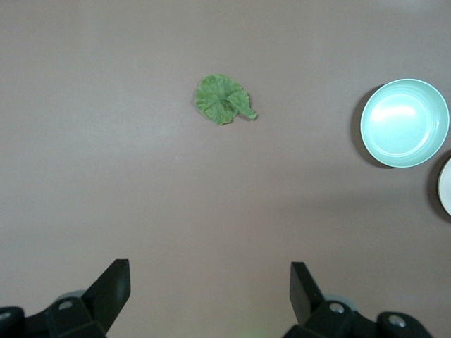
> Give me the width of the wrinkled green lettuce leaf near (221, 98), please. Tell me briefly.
Roughly 12.2 centimetres.
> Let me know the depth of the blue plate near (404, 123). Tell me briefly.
Estimated at 63.1 centimetres.
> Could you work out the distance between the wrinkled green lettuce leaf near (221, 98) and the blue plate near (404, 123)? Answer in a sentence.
I'd say 43.0 centimetres.
